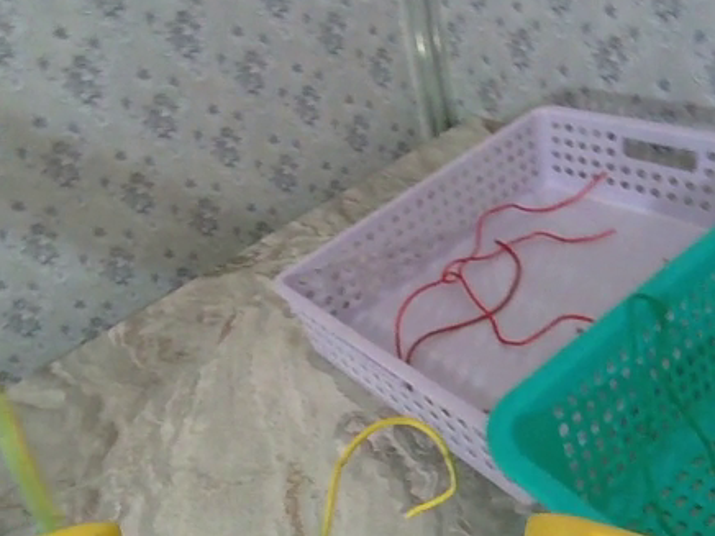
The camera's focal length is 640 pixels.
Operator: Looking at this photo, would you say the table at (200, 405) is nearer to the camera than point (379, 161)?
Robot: yes
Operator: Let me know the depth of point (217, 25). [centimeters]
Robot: Roughly 69.0 centimeters.
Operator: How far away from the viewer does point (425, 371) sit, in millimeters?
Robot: Estimated at 504 millimeters.
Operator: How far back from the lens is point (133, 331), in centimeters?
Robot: Depth: 65.3 centimeters.
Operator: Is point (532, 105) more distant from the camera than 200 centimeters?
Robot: no
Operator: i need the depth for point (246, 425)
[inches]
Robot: About 19.8 inches from the camera.
